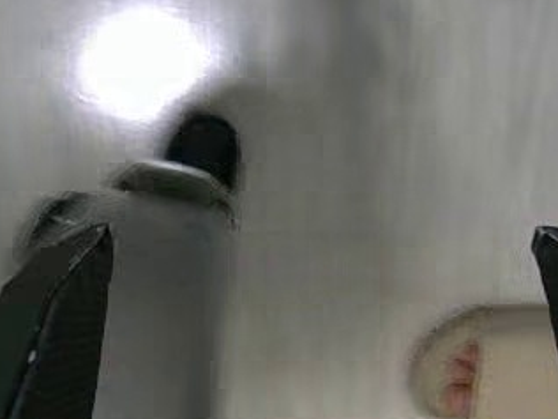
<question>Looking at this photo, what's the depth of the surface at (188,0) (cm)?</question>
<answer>56.7</answer>
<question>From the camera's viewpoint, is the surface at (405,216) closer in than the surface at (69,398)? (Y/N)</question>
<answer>N</answer>
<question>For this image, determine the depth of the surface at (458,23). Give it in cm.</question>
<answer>58.2</answer>
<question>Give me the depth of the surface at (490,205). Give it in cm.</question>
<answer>62.7</answer>
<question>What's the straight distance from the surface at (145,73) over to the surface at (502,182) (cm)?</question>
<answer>31.8</answer>
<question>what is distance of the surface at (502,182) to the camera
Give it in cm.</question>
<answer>62.1</answer>
